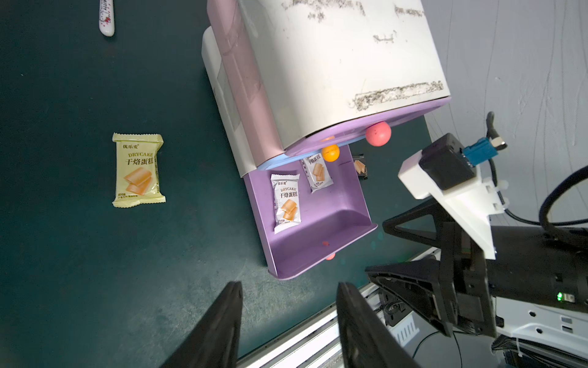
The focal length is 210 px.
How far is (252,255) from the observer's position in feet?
1.032

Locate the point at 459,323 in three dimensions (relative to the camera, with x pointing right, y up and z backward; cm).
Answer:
(14.1, -11.1, -17.0)

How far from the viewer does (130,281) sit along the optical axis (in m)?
0.246

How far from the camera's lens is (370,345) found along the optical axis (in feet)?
0.203

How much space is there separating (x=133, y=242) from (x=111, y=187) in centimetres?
6.9

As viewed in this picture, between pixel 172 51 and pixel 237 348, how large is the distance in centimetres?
37.3

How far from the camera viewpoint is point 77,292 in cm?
22.6

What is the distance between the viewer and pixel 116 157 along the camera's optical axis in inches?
10.24

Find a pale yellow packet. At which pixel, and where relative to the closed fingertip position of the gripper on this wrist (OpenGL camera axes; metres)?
(138, 170), offset (-0.190, 0.062, -0.163)

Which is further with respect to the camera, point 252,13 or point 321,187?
point 321,187

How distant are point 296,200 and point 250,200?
78 mm

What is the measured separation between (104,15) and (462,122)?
80.9 centimetres

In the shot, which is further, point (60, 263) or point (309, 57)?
point (60, 263)

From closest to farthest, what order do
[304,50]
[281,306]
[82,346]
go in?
[304,50] < [82,346] < [281,306]

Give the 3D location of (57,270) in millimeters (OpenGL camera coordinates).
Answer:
(-252, -92, -222)

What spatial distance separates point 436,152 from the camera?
0.162 m

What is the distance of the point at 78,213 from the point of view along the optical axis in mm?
236

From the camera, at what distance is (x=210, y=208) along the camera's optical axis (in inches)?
11.78
